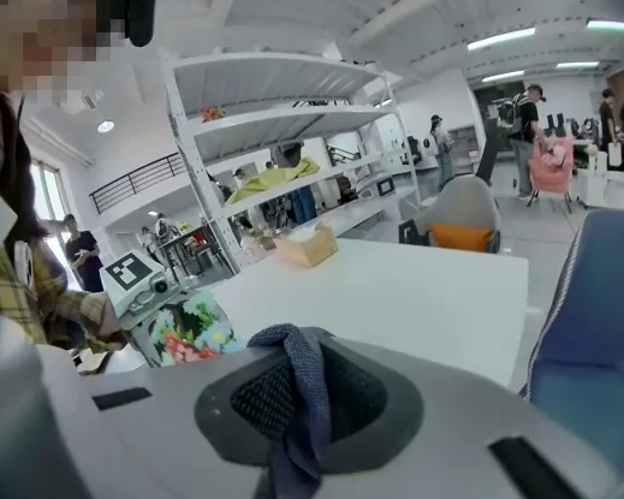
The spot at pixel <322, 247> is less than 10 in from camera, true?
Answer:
no
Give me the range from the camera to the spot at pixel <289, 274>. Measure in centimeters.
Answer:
54.9 cm
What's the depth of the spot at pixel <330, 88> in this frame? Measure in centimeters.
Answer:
152.5 cm
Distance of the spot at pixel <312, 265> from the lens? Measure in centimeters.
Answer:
52.7 cm
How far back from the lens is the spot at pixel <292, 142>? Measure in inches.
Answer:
63.3 in
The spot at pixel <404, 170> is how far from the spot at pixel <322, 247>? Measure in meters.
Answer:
5.898 m
